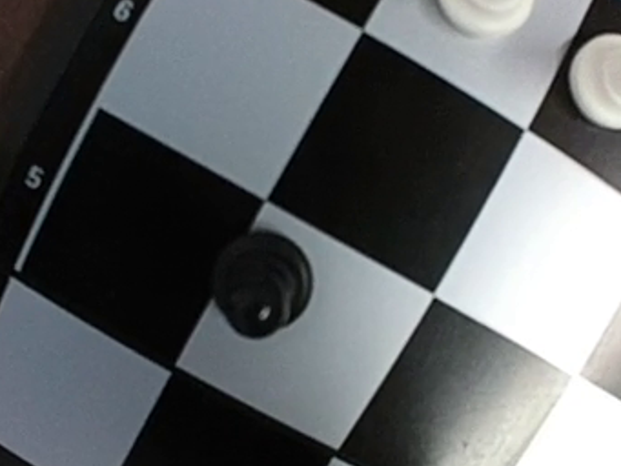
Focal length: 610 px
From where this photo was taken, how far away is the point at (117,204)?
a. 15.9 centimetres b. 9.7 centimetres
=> b.
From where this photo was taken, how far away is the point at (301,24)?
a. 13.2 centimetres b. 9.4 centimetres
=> b.
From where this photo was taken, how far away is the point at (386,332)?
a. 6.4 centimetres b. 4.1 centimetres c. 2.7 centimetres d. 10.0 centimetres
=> d.
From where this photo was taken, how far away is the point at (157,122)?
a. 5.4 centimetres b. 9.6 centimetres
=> b.
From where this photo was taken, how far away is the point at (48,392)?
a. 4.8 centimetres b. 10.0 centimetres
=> b.
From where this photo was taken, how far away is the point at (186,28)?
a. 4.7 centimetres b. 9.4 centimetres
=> b.
